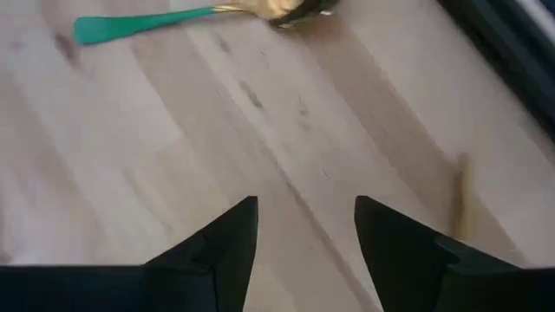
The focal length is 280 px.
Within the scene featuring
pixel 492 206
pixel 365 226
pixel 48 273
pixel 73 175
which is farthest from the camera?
pixel 73 175

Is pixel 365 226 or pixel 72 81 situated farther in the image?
pixel 72 81

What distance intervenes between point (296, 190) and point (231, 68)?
9.3cm

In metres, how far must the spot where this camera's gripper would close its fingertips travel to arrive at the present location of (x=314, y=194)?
0.071

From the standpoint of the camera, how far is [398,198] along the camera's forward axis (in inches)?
6.76

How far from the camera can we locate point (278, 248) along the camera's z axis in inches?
7.12

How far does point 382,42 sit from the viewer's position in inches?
6.99

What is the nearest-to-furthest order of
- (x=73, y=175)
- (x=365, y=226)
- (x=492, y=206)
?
(x=365, y=226)
(x=492, y=206)
(x=73, y=175)

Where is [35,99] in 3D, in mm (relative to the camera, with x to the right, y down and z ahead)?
(-186, -46, 212)

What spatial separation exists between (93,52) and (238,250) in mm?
211

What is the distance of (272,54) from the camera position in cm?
18.7

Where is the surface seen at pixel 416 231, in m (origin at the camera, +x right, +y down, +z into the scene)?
(0.036, 0.019, 0.073)

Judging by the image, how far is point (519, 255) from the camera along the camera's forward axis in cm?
16.0

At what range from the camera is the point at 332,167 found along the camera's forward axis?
178 millimetres

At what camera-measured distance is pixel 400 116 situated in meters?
0.174

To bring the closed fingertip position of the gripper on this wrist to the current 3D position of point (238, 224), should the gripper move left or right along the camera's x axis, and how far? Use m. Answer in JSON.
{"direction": "left", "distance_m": 0.021}

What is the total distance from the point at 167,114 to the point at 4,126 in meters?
0.135

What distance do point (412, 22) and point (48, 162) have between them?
27.3cm

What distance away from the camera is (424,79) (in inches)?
6.80

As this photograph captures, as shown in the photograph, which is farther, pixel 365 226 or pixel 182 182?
pixel 182 182

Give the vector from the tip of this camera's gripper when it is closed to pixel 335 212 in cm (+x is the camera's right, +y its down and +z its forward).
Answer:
(2.5, 1.5, 6.8)

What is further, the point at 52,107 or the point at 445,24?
the point at 52,107

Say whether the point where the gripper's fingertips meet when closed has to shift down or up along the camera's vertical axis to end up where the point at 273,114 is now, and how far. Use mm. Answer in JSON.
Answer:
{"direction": "up", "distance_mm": 48}

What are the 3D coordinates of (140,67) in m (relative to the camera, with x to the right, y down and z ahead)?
(-0.099, -0.066, 0.201)

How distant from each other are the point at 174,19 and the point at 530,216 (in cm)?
25.7

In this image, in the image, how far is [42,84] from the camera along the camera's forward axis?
0.211m

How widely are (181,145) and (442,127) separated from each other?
169mm
